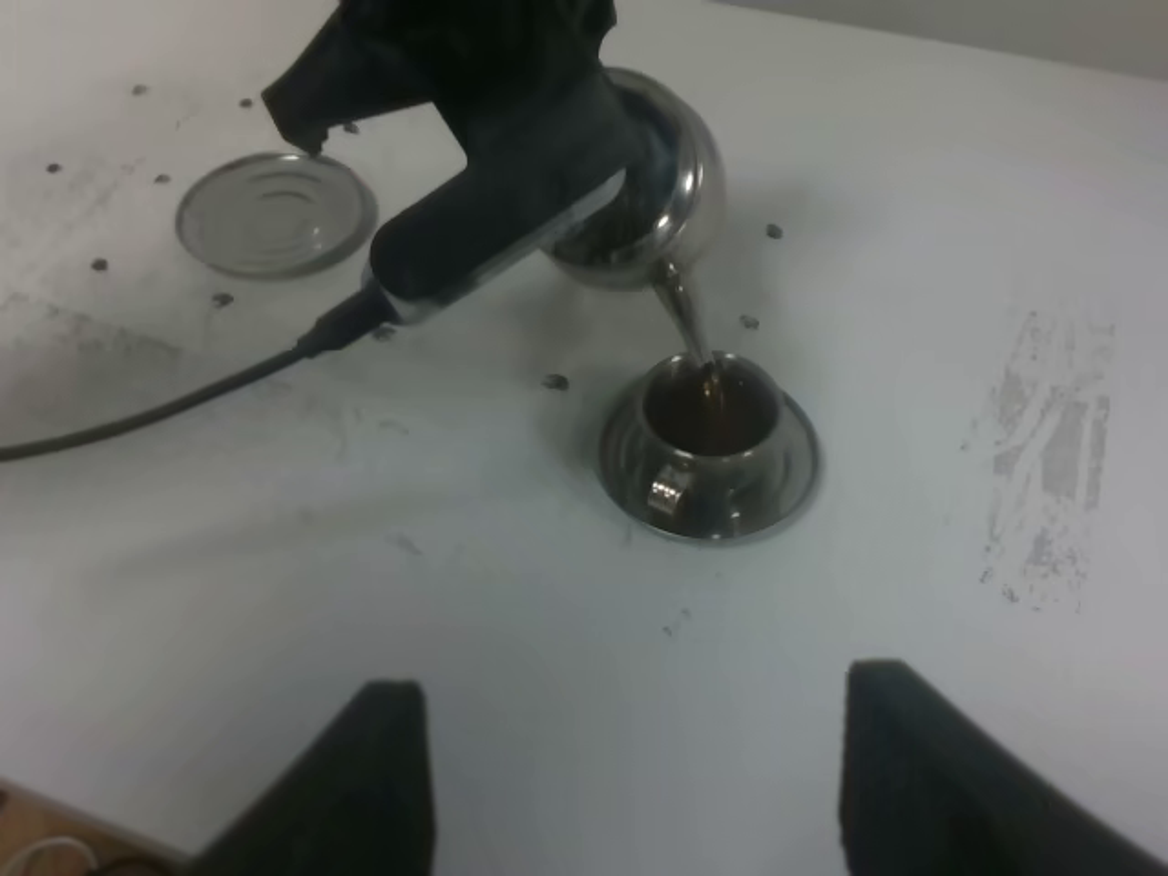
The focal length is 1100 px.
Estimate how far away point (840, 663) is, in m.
0.40
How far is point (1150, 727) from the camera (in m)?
0.38
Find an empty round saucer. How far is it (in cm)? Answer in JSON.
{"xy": [274, 216], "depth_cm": 57.0}
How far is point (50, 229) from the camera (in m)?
0.57
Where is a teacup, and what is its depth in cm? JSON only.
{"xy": [707, 411], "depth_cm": 44.4}
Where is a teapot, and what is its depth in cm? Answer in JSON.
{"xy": [667, 183], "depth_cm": 35.7}
